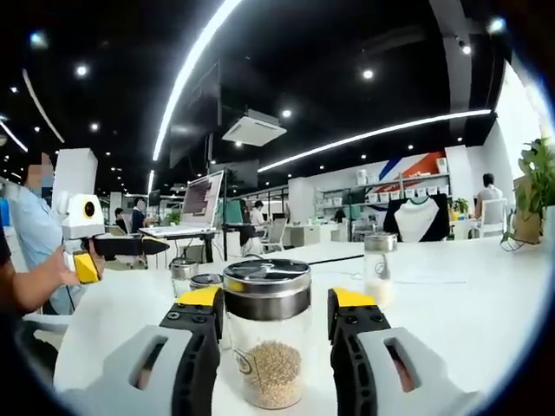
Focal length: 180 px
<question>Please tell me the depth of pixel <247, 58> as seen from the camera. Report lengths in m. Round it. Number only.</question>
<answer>1.89</answer>
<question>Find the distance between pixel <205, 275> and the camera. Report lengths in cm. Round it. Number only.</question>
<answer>19</answer>
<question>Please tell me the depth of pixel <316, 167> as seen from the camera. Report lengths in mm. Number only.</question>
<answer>5539</answer>
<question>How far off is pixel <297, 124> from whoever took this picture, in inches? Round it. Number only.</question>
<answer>147</answer>
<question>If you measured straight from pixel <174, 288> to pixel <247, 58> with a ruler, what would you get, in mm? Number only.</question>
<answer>2760</answer>
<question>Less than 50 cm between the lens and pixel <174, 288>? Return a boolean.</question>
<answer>true</answer>
